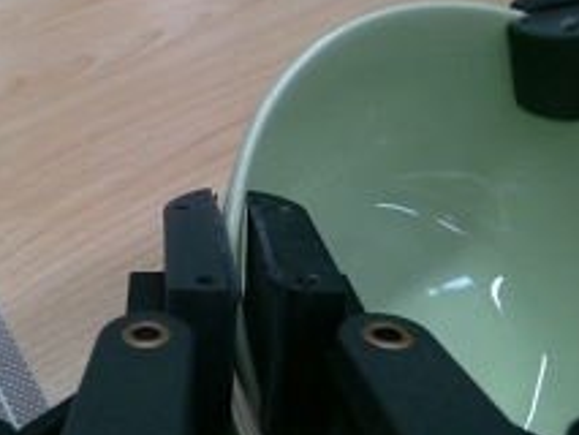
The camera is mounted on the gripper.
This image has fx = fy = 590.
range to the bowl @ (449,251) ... 16.3 cm
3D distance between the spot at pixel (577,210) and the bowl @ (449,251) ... 3.0 cm
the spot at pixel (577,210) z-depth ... 14.8 cm
